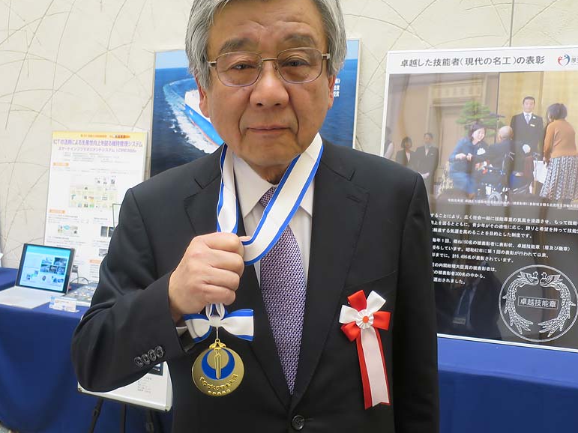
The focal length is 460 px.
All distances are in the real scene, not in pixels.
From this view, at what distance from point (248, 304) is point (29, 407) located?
2411 millimetres

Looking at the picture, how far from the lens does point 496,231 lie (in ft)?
7.05

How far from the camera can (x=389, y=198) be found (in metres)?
0.98

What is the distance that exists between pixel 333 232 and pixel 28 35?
308 centimetres

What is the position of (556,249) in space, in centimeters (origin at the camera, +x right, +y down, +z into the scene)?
(115, 14, 209)

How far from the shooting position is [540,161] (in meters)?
2.11

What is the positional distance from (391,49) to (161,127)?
1.38 metres

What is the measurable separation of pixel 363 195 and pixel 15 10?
3.20 m

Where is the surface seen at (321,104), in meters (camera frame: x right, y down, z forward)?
(0.06, -0.21, 0.85)

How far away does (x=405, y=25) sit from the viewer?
240 centimetres

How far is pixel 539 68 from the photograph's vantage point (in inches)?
84.4

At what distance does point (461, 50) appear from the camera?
224cm

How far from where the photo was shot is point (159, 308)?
29.2 inches

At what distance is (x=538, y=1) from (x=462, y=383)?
1776 mm

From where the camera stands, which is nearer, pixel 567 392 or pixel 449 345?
pixel 567 392

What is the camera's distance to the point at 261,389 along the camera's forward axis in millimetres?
853

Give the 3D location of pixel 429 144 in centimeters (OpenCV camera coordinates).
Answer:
(67, -35, 225)

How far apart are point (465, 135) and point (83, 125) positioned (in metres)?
2.34

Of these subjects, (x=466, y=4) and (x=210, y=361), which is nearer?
(x=210, y=361)

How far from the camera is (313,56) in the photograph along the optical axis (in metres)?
0.82

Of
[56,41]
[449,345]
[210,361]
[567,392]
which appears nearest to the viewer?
[210,361]

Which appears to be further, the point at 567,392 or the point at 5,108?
the point at 5,108

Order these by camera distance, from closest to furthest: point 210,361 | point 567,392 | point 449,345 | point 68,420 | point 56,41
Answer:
point 210,361, point 567,392, point 449,345, point 68,420, point 56,41
